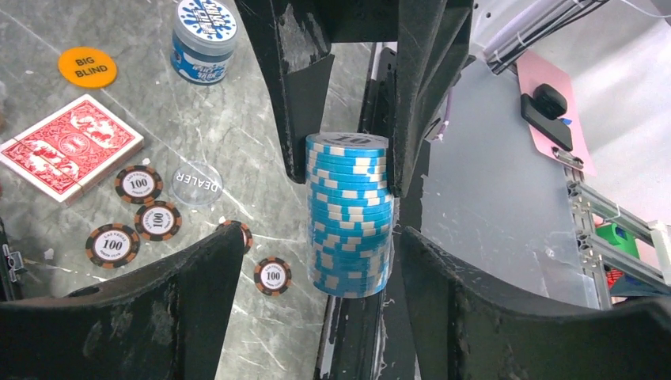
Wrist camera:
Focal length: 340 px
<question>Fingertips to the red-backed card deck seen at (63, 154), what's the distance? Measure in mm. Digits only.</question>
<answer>273</answer>
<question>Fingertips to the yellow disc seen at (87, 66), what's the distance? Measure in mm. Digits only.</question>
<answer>343</answer>
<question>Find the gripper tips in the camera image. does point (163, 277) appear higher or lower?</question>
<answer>lower</answer>
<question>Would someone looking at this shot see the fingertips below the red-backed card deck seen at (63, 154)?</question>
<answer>yes</answer>
